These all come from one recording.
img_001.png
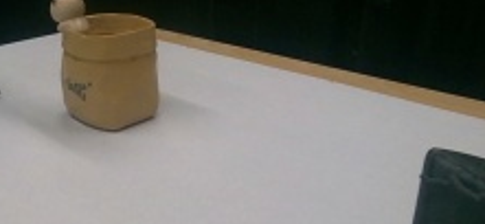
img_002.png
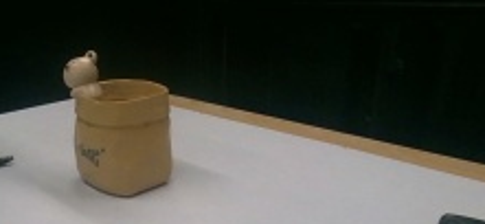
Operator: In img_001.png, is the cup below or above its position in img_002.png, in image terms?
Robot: above
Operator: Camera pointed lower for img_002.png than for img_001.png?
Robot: no
